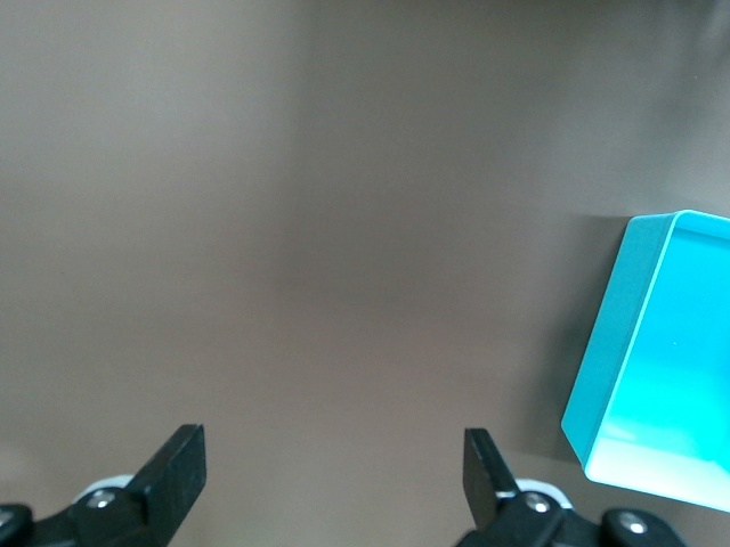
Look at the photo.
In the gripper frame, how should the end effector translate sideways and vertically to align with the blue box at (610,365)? 29.3 cm to the right, 8.3 cm down.
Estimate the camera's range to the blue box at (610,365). 50.3 cm.
